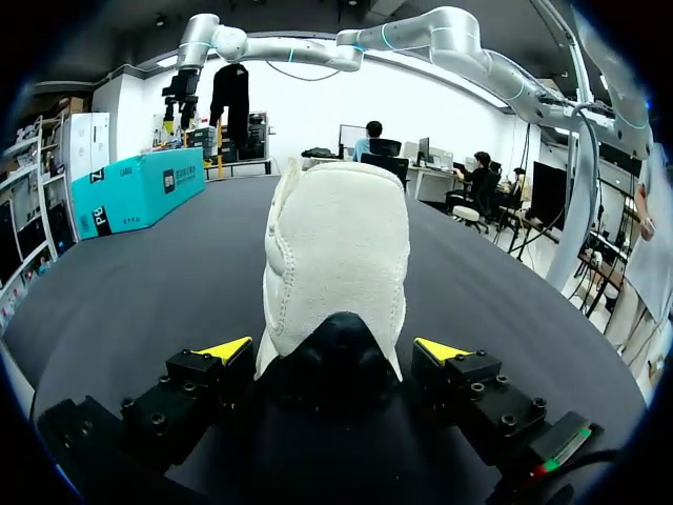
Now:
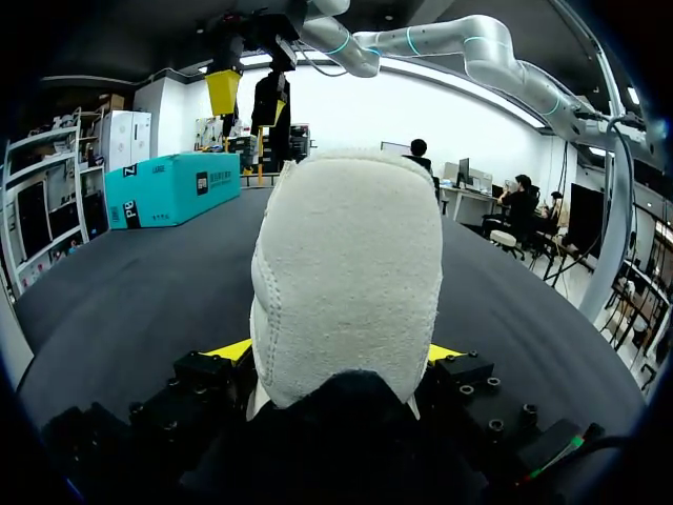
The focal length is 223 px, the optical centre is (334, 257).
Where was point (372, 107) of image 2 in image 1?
[331, 91]
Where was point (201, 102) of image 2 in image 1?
[159, 97]
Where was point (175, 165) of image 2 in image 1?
[142, 166]
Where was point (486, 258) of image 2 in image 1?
[452, 236]
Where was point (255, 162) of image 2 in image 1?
[213, 153]
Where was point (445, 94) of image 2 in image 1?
[405, 76]
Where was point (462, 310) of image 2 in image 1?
[433, 283]
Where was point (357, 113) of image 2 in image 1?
[315, 97]
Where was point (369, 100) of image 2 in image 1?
[328, 84]
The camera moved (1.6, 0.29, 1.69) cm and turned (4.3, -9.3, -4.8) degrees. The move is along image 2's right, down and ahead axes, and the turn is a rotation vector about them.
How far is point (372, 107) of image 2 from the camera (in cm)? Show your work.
In image 1: (331, 91)
Lens distortion: too large to triangulate
Depth ~ 265.9 cm
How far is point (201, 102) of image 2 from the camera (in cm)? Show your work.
In image 1: (159, 97)
Lens distortion: too large to triangulate
Depth ~ 246.6 cm
